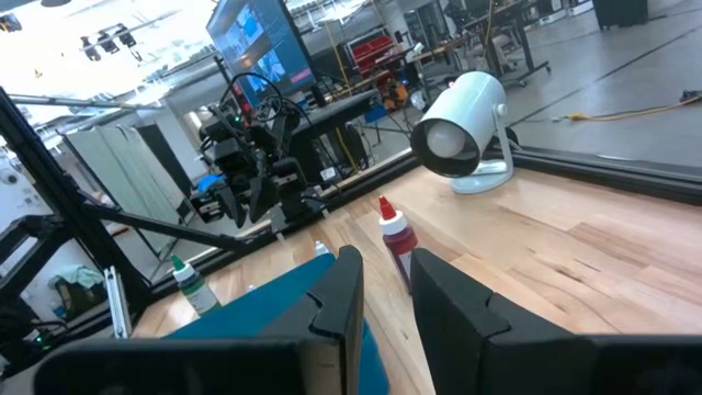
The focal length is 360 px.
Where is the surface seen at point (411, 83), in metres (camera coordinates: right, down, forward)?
(0.763, -1.487, 4.555)

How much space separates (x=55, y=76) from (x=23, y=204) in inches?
59.54

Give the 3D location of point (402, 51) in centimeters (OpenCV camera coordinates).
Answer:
(61.9, -185.3, 441.8)

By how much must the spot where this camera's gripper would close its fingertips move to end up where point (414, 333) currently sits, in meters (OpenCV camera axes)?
(0.051, 0.114, 0.247)

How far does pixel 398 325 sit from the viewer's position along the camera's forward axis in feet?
1.23

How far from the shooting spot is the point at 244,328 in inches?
17.07

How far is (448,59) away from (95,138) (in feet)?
13.57

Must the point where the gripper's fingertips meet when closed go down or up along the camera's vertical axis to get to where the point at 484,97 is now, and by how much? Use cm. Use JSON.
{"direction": "up", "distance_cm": 17.5}

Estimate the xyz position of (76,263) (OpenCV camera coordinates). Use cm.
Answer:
(-275.0, 63.4, 351.7)

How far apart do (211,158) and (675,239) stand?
60.0 centimetres

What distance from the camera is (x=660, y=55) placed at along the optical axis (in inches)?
132.97

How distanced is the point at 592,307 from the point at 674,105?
3.09m

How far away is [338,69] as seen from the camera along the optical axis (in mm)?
4563

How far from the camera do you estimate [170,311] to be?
0.67 meters

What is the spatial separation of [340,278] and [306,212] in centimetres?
69.4

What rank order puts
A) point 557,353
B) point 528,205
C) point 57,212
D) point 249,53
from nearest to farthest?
point 557,353 < point 528,205 < point 57,212 < point 249,53

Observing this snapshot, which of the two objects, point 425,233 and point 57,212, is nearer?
point 425,233

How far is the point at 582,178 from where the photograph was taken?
1.530 ft

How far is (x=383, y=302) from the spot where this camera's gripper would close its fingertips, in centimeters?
32.9

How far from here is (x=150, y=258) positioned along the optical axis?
385.1 centimetres

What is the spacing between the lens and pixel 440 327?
0.261 ft

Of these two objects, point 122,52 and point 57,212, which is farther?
point 122,52

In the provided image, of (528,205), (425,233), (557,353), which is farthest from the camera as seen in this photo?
(425,233)

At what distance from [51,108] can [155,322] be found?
458.4cm

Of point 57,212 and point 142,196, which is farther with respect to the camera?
point 142,196

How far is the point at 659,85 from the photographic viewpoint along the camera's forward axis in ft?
9.34

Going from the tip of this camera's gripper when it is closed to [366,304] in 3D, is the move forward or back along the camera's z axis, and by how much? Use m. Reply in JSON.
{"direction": "forward", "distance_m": 0.320}
